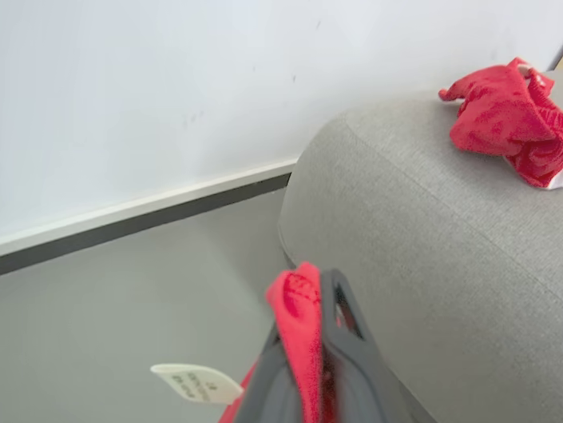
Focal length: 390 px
camera depth of pixel (65, 135) = 0.543m
camera depth of pixel (121, 90) = 0.553m
camera depth of pixel (365, 36) = 0.779m
